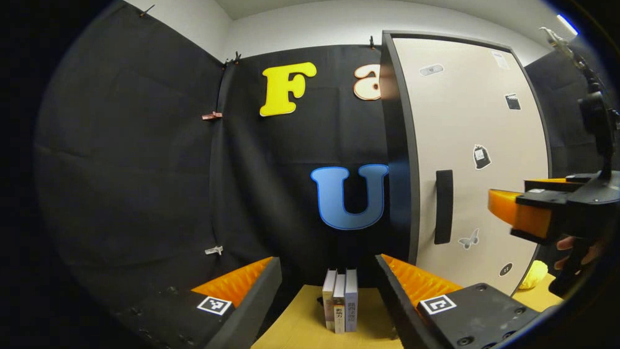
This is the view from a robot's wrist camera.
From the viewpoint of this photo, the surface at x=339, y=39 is 83 centimetres away.
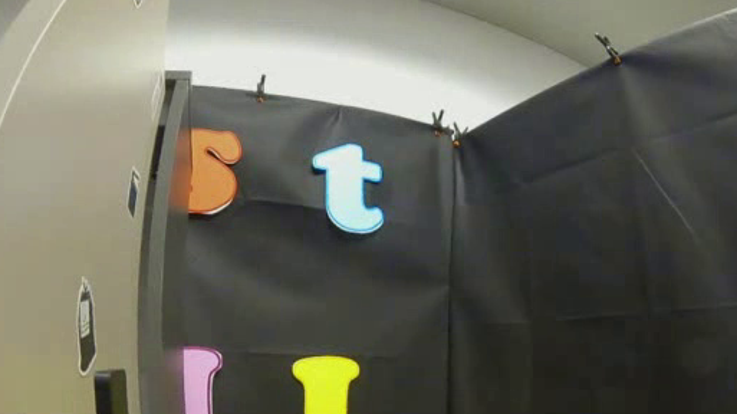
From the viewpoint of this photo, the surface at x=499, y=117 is 110 centimetres away.
